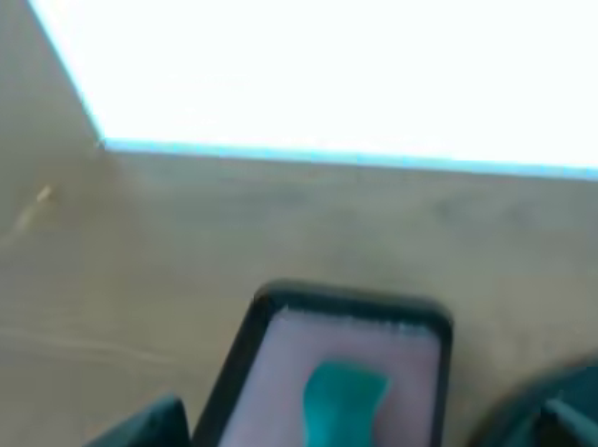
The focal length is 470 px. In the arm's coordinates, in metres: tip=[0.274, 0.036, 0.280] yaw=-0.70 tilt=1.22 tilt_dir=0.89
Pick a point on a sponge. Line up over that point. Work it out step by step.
Sponge: pixel (360, 416)
Where the gripper would land: below the picture
Offset right in the picture ≈ -0.010 m
Offset up in the picture ≈ 0.122 m
Picture right, in the arm's axes = (cos(yaw), sin(yaw)) = (cos(-0.70), sin(-0.70)) = (0.765, -0.644)
Picture up, in the arm's axes = (-sin(yaw), cos(yaw)) = (0.644, 0.765)
Move = offset right × picture right + offset up × picture up = -0.010 × (0.765, -0.644) + 0.122 × (0.644, 0.765) = (0.071, 0.100) m
Target = tip + move = (0.274, 0.036) + (0.071, 0.100) = (0.345, 0.136) m
Length of the move = √(0.071² + 0.100²) = 0.123 m
Lined up before moving (within 0.02 m)? 0.123 ≥ 0.02, so no
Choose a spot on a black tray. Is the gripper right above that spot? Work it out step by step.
Black tray: pixel (439, 400)
Where the gripper would land: below the picture
Offset right in the picture ≈ 0.056 m
Offset up in the picture ≈ 0.144 m
Picture right, in the arm's axes = (cos(yaw), sin(yaw)) = (cos(-0.70), sin(-0.70)) = (0.765, -0.644)
Picture up, in the arm's axes = (-sin(yaw), cos(yaw)) = (0.644, 0.765)
Move = offset right × picture right + offset up × picture up = 0.056 × (0.765, -0.644) + 0.144 × (0.644, 0.765) = (0.136, 0.074) m
Target = tip + move = (0.274, 0.036) + (0.136, 0.074) = (0.410, 0.110) m
Length of the move = √(0.136² + 0.074²) = 0.155 m
Lined up (within 0.02 m)? 0.155 ≥ 0.02, so no
